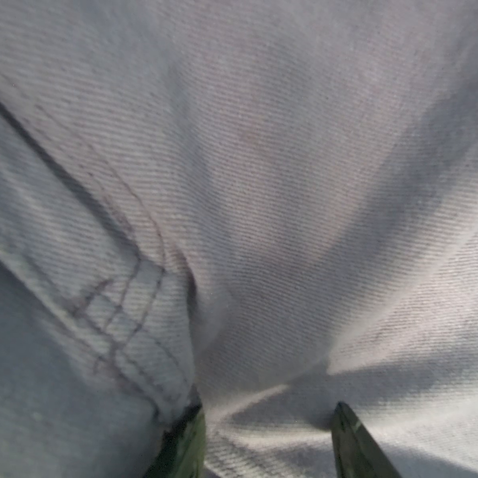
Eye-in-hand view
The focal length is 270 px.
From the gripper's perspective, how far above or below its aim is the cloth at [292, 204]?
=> 0.063 m up.
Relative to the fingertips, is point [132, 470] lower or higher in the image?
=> Point [132, 470] is lower in the image.
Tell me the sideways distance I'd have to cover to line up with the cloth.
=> For the cloth: 0.009 m right.
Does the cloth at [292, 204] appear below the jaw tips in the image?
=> No.
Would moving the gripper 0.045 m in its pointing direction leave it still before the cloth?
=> no
